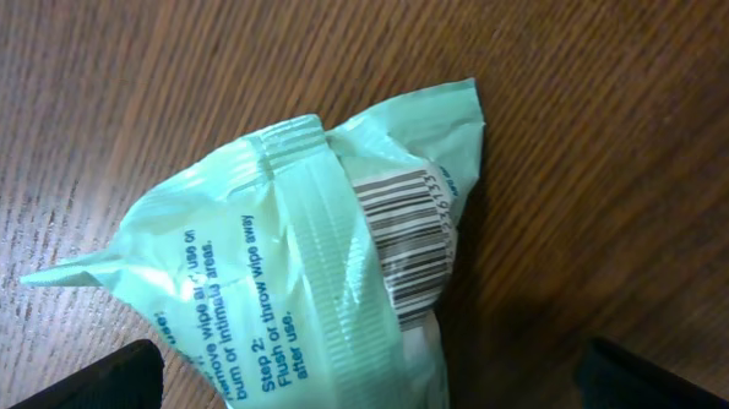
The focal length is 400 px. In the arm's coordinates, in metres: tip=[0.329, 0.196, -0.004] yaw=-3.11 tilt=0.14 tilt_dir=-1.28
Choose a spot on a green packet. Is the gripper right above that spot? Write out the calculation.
Green packet: pixel (278, 256)
Going straight down, the gripper lands at: (381, 345)
Gap right in the picture ≈ -0.014 m
Gap up in the picture ≈ 0.039 m
Picture right, in the arm's axes = (cos(yaw), sin(yaw)) = (cos(-3.11), sin(-3.11)) = (-1.000, -0.032)
Picture up, in the arm's axes = (-sin(yaw), cos(yaw)) = (0.032, -1.000)
Move = gap right × picture right + gap up × picture up = -0.014 × (-1.000, -0.032) + 0.039 × (0.032, -1.000) = (0.015, -0.039) m
New position = tip + move = (0.329, 0.196) + (0.015, -0.039) = (0.344, 0.157) m
Distance to move = √(0.015² + (-0.039)²) = 0.042 m
Lined up (within 0.02 m)? 0.042 ≥ 0.02, so no
